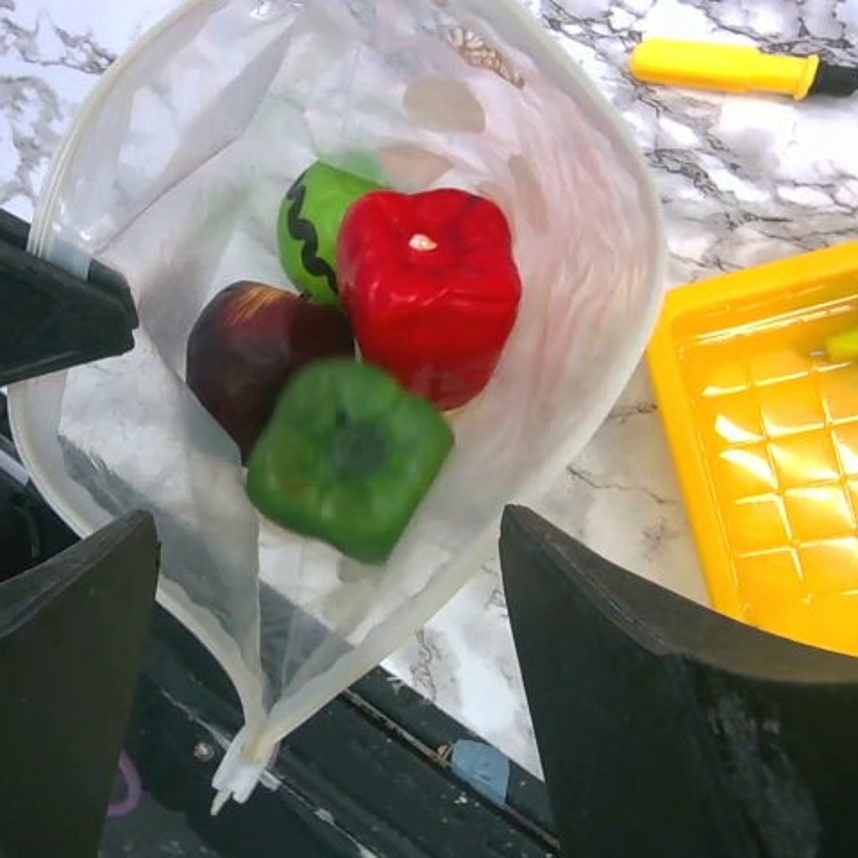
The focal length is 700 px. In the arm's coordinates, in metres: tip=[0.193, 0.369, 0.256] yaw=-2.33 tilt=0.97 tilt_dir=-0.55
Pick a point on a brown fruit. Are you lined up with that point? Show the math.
Brown fruit: at (256, 335)
Where the gripper would land if lowered straight down: (425, 506)
Offset right in the picture ≈ -0.070 m
Offset up in the picture ≈ 0.068 m
Picture right, in the arm's axes = (cos(yaw), sin(yaw)) = (cos(-2.33), sin(-2.33)) = (-0.688, -0.725)
Picture up, in the arm's axes = (-sin(yaw), cos(yaw)) = (0.725, -0.688)
Move = offset right × picture right + offset up × picture up = -0.070 × (-0.688, -0.725) + 0.068 × (0.725, -0.688) = (0.097, 0.004) m
New position = tip + move = (0.193, 0.369) + (0.097, 0.004) = (0.290, 0.373) m
Length of the move = √(0.097² + 0.004²) = 0.097 m
Lined up (within 0.02 m)? 0.097 ≥ 0.02, so no
